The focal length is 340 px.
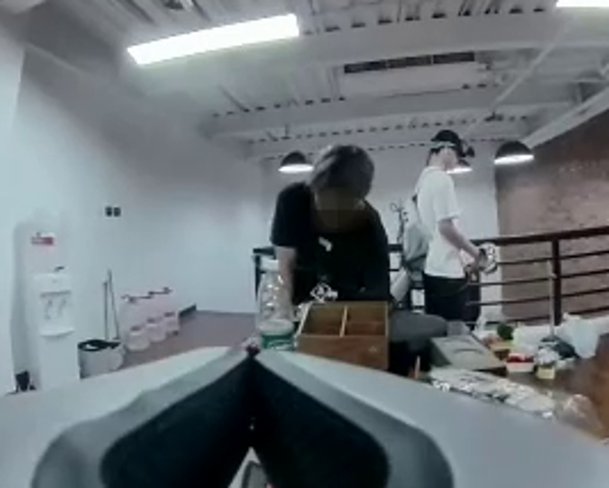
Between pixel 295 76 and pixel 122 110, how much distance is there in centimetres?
205.0

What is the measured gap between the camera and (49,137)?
2.201 meters

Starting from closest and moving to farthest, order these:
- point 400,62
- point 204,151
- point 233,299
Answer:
point 400,62 → point 204,151 → point 233,299

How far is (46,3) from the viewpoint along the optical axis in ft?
6.009

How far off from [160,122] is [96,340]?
2552 millimetres

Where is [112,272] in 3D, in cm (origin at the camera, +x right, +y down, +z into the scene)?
(-183.2, 32.8, 304.3)

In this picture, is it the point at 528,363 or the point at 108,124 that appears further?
the point at 108,124

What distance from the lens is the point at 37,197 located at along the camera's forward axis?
2.166 meters

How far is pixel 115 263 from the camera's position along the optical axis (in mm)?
3069

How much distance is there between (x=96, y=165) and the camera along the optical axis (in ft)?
9.043

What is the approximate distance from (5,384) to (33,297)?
612 mm

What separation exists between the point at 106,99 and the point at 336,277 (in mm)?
2931

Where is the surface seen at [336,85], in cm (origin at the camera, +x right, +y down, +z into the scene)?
(45.4, -201.2, 413.6)

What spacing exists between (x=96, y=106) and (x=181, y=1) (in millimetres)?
1712

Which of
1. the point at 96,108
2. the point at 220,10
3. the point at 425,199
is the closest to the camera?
the point at 425,199

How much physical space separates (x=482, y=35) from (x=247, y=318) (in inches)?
164.13

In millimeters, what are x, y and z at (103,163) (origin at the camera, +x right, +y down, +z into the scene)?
(-1897, -727, 2850)

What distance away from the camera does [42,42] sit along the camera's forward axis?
1888 millimetres

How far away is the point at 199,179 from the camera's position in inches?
180.39

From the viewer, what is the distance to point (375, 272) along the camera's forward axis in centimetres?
122.5

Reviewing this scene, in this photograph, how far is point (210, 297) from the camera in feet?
16.349

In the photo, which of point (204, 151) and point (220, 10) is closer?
point (220, 10)
